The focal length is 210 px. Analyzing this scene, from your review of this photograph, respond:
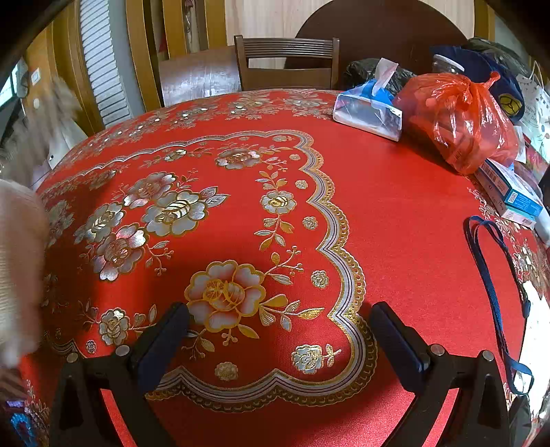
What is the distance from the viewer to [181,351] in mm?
99

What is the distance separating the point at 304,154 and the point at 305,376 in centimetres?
19.9

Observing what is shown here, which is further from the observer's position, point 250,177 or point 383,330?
point 250,177

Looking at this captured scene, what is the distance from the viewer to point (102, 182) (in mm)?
202

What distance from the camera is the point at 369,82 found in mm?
228

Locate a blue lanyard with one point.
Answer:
(487, 275)

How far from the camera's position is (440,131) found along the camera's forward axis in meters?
0.18

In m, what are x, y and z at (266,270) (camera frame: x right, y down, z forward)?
(-0.007, 0.016, 0.129)

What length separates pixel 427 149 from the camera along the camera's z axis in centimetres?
23.1

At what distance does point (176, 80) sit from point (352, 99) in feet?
2.60

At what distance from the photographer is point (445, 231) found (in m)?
0.15

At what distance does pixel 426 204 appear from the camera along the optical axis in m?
0.17

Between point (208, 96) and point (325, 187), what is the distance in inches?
32.03

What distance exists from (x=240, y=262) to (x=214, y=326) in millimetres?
43

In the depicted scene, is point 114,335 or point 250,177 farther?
point 250,177

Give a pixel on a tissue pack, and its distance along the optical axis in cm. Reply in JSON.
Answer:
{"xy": [370, 112], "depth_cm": 23.2}

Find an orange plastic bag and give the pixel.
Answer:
[461, 120]

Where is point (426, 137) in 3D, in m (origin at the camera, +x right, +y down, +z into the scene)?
(0.201, -0.144, 0.207)

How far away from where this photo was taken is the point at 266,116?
278 mm
